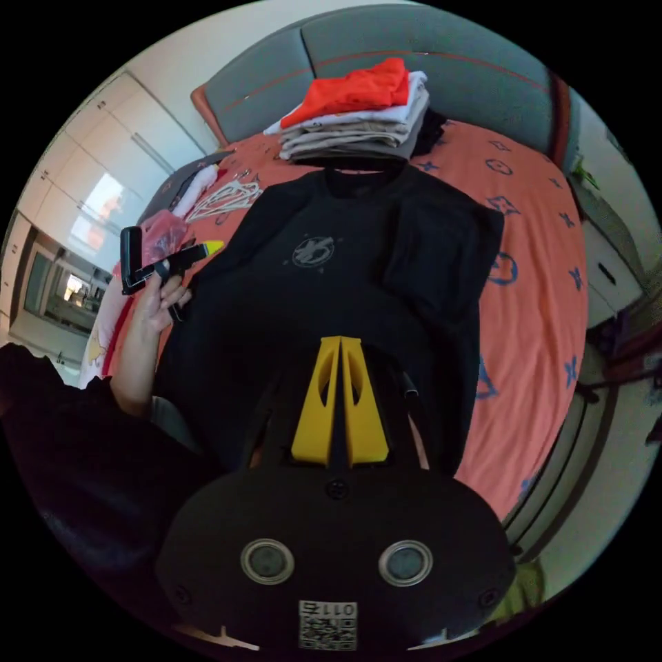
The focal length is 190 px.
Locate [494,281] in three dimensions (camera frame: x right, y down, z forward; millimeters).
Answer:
(270, -94, 250)

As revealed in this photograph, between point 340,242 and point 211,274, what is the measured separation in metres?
0.339

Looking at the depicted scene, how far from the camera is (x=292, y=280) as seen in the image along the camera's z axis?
1.171 feet

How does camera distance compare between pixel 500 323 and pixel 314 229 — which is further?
pixel 314 229

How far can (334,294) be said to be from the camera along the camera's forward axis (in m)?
0.323

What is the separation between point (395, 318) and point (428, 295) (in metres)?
0.061

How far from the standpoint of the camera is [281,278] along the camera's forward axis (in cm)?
36.5

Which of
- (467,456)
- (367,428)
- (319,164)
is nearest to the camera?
(367,428)

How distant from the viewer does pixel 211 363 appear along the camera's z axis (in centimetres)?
36.4

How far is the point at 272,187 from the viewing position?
1.489 feet

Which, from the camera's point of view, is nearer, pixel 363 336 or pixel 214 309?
pixel 363 336

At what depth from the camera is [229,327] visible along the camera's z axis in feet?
1.216

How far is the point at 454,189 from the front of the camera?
28.3cm

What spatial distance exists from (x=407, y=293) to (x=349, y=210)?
0.247 meters

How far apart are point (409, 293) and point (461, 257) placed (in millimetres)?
119

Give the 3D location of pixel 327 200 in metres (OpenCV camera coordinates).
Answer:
(-0.011, -0.332, 0.401)

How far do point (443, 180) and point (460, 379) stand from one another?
1.518 feet

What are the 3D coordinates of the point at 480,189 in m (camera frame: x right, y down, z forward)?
(0.349, -0.349, 0.294)

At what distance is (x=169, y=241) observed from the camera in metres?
0.567

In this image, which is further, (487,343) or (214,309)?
(214,309)

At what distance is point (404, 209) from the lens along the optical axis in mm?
315

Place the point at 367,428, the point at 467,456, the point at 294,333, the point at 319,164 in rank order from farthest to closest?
the point at 319,164
the point at 294,333
the point at 467,456
the point at 367,428

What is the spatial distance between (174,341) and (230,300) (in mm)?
226
